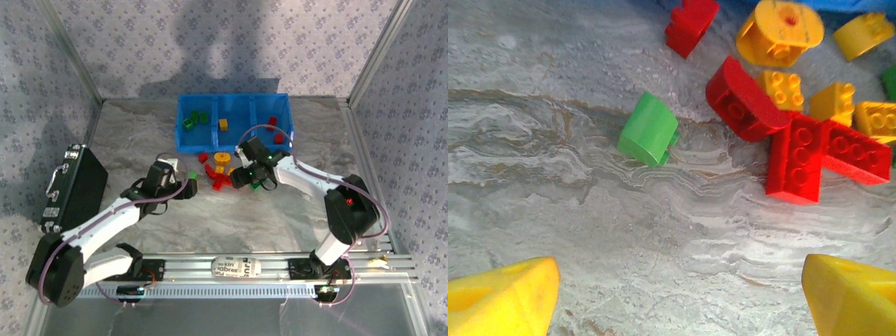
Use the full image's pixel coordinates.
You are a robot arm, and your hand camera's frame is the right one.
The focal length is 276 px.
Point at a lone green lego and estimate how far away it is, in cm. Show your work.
Location: (649, 129)
Edges: (636, 159), (666, 105)
Apparent size = sqrt((666 - 636)^2 + (159 - 105)^2) = 62 px
Real size ≈ 4.0 cm
Distance from the camera = focal length * real size / apparent size = 276 * 4.0 / 62 = 17.8 cm
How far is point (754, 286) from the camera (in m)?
0.19
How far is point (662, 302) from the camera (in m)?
0.17
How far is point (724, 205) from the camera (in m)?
0.20
